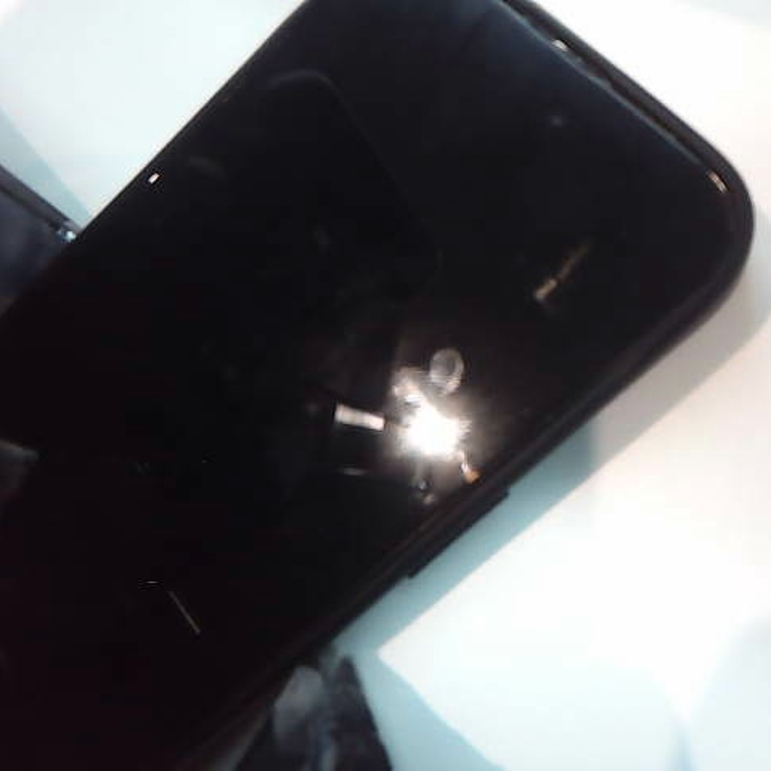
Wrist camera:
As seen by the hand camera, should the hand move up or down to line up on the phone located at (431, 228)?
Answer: up
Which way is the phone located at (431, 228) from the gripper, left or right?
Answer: right
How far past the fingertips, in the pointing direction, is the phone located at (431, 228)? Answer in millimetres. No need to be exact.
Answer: 33 millimetres
